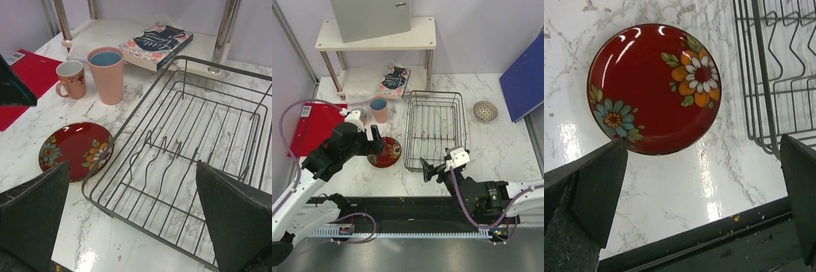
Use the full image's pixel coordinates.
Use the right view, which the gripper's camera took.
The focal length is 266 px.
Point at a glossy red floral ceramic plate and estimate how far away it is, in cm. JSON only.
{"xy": [655, 88], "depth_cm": 32.9}
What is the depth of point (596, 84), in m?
0.303
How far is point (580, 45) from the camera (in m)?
0.323
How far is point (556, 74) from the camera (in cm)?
31.4
